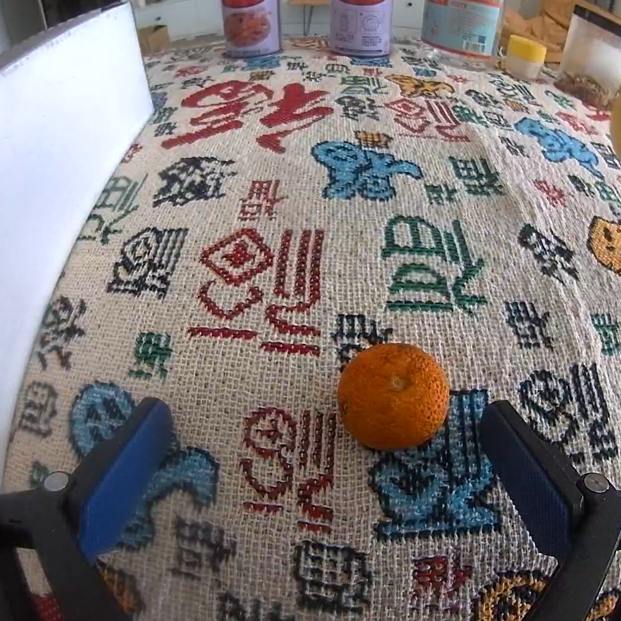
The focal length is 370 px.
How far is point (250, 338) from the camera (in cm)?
12.6
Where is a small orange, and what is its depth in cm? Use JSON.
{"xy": [393, 396], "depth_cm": 9.1}
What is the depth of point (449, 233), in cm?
15.8
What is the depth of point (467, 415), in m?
0.109
